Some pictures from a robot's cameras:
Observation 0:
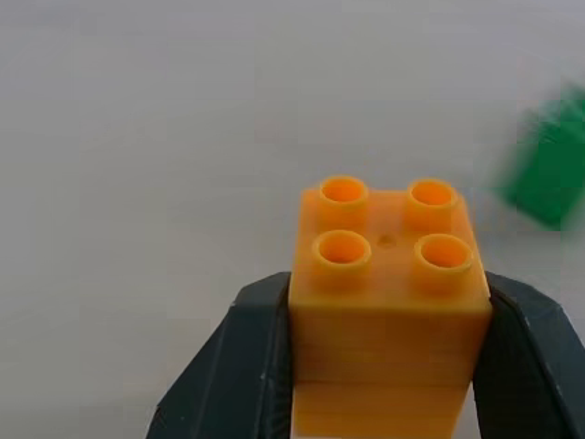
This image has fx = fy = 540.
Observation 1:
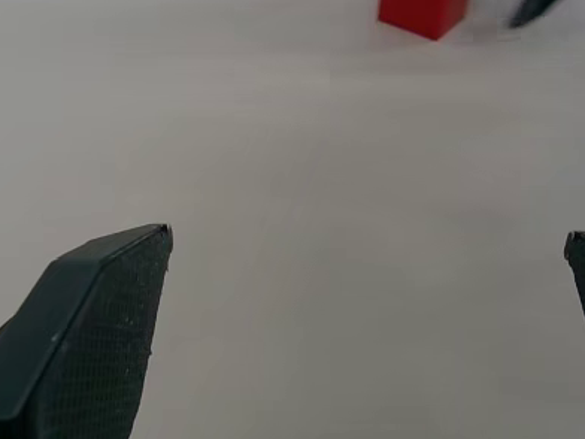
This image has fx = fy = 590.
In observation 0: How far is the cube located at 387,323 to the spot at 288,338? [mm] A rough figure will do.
Around 16 millimeters.
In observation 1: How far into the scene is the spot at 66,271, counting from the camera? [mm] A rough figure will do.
I'd say 75 millimeters.
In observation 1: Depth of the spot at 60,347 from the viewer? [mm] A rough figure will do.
Roughly 64 millimeters from the viewpoint.
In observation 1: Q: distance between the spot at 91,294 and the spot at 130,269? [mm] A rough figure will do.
13 millimeters or so.
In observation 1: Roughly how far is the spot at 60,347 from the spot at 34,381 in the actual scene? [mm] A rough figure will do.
My estimate is 5 millimeters.
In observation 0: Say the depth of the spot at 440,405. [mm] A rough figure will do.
Around 92 millimeters.
